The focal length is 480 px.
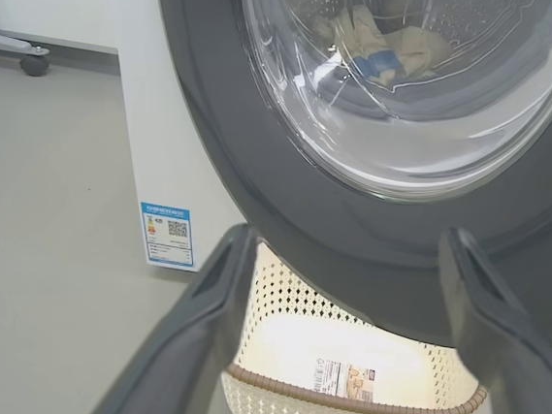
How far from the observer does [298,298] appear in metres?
0.656

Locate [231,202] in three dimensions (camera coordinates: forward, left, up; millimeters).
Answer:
(621, 54, 6)

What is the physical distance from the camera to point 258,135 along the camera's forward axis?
47.3 centimetres

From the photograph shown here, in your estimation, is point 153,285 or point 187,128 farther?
point 153,285

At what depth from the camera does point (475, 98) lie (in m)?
0.470

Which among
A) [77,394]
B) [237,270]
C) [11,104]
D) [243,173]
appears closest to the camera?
[237,270]

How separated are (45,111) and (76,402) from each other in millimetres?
770

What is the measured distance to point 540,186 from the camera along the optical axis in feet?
0.834

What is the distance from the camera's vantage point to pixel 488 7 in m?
0.430

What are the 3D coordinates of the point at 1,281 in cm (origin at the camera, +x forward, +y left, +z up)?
(73.5, 38.3, -10.4)

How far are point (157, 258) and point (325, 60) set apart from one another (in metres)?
0.381

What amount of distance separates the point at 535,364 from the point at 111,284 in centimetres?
72.2

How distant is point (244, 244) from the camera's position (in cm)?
10.3

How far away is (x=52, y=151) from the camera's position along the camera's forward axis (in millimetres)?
1011

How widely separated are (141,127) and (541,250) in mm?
462

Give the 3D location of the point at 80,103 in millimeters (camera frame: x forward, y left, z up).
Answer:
(1187, 460, 247)

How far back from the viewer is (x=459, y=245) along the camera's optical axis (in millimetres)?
91

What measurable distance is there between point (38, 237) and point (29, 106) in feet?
1.613

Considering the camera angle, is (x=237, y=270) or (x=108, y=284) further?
(x=108, y=284)

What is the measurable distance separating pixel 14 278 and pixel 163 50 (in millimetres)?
426

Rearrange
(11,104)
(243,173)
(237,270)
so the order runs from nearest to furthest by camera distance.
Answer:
(237,270) < (243,173) < (11,104)

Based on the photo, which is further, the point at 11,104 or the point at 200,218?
the point at 11,104

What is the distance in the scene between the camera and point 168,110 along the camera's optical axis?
21.92 inches
